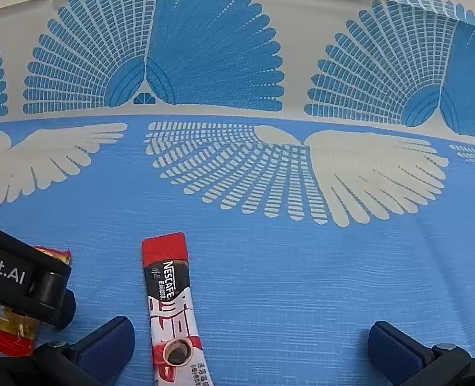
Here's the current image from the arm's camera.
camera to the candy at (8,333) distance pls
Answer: 132 millimetres
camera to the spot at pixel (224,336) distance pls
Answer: 140 millimetres
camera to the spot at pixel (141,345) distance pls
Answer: 135 millimetres
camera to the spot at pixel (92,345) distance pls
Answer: 97 millimetres
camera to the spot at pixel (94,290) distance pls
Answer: 161 millimetres
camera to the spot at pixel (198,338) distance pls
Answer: 136 millimetres
